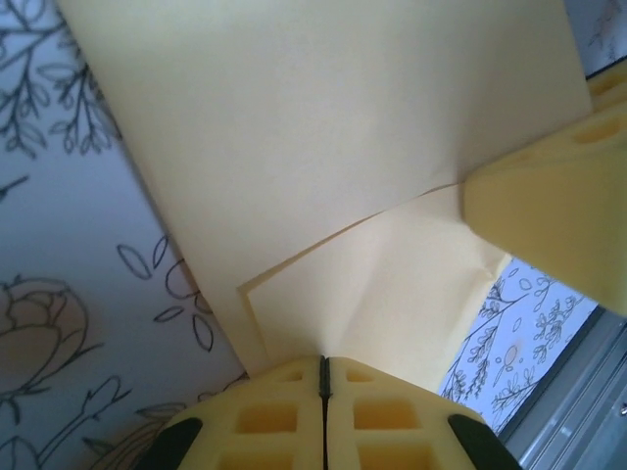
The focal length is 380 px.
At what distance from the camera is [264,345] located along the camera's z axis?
0.273ft

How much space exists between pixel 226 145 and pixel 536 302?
0.15 m

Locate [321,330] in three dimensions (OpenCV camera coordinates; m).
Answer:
(0.001, 0.022, 0.090)

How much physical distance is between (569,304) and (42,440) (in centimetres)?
20.7

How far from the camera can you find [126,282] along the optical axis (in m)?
0.07

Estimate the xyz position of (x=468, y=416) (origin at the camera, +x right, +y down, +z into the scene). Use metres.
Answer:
(0.025, 0.030, 0.063)

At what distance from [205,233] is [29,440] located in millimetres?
43

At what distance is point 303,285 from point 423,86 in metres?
0.06

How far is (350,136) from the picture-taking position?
0.08 meters

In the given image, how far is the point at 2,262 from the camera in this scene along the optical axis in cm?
5.4

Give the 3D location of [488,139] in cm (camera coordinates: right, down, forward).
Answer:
(4.6, -2.6, 10.3)

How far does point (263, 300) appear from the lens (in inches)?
3.16

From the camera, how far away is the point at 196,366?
7.6 centimetres

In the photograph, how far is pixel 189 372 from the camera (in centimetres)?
7.5

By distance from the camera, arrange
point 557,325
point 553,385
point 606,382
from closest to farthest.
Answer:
point 557,325, point 553,385, point 606,382

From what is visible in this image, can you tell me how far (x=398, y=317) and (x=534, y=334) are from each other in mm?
99

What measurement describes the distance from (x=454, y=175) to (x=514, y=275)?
0.07m

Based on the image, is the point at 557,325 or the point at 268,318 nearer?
the point at 268,318

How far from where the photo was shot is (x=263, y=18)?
0.223 feet

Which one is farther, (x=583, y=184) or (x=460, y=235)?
(x=460, y=235)

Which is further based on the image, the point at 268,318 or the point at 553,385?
the point at 553,385

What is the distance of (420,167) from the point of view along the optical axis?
0.312ft

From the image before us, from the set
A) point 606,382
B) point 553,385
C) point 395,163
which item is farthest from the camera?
point 606,382
